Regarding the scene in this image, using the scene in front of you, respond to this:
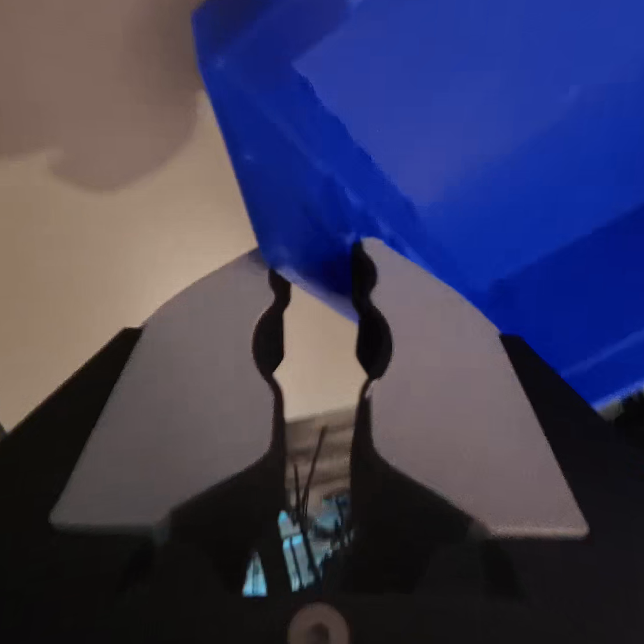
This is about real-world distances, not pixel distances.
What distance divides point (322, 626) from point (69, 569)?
29 mm

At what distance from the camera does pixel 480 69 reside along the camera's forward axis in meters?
0.20

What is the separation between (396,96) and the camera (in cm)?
19.5

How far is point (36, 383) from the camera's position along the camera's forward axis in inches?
11.87

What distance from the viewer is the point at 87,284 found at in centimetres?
24.5

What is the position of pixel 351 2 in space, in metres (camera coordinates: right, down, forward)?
(0.007, -0.073, 0.112)

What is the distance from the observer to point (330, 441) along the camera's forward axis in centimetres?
295.1

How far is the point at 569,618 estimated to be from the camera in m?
0.06

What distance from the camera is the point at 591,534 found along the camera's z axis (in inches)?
2.57

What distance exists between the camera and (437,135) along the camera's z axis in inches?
8.57

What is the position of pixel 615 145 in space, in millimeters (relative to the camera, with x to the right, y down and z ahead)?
(150, -92, 256)

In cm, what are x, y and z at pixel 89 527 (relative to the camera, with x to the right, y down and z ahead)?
(-2.8, 2.4, 6.5)

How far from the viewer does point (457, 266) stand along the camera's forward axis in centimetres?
30.2
